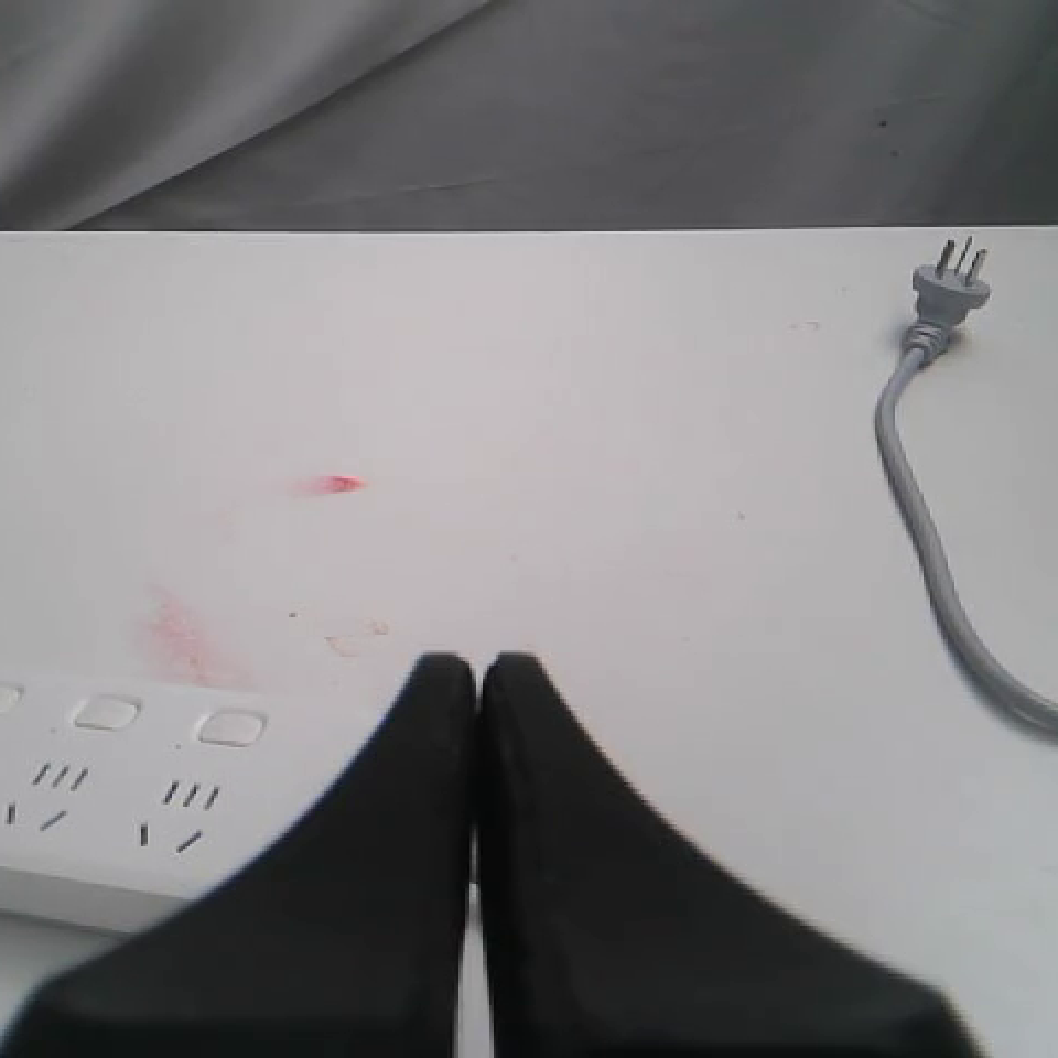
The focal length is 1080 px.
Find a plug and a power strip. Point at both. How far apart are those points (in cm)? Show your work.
Plug: at (946, 292), depth: about 49.6 cm
Power strip: at (84, 803), depth: about 31.1 cm
Difference in the image plane: about 37.2 cm
Depth difference = 49.6 - 31.1 = 18.5 cm
Straight-line distance = sqrt(difference in the image plane^2 + depth difference^2) = sqrt(37.2^2 + 18.5^2) = 41.5 cm
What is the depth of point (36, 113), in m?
1.30
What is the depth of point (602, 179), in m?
1.21
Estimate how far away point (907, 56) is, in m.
1.07
